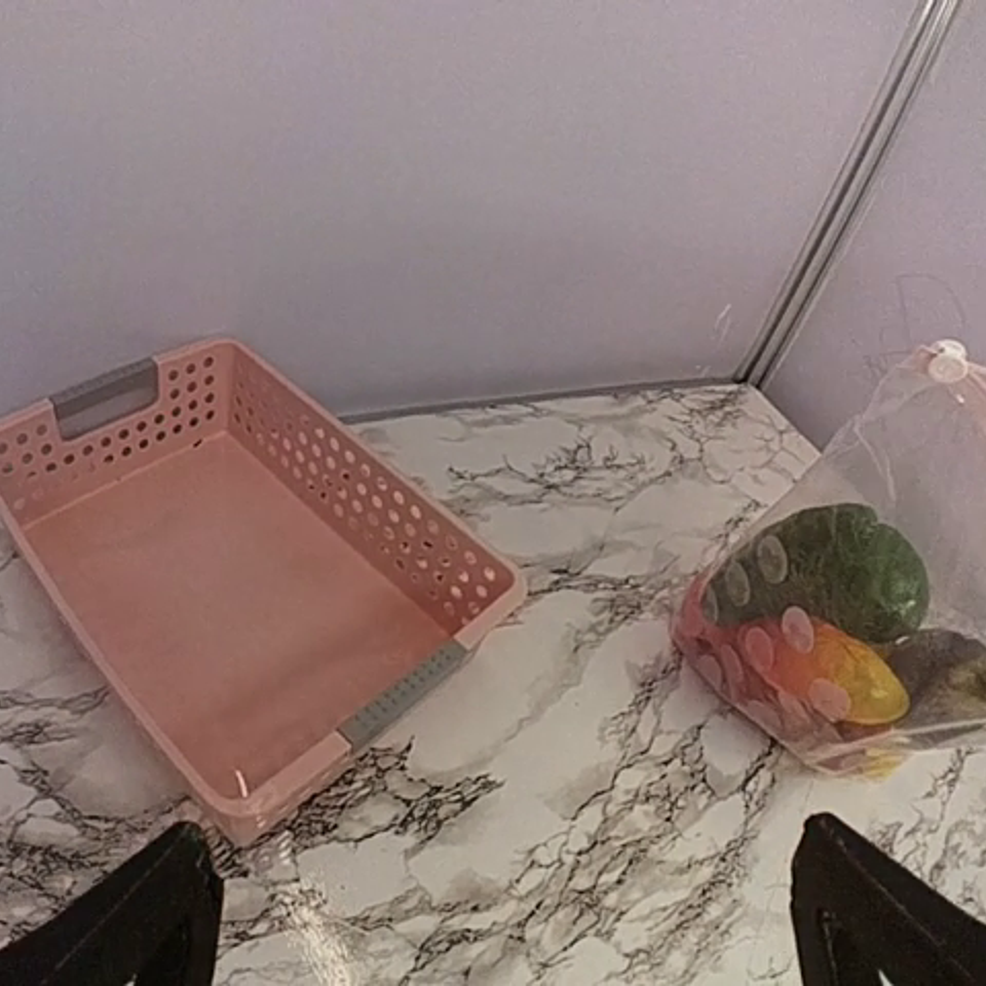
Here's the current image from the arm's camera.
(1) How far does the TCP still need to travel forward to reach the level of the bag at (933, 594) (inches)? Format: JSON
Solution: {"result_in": 6.9}
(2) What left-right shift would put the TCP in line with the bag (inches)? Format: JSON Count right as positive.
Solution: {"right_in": 8.0}
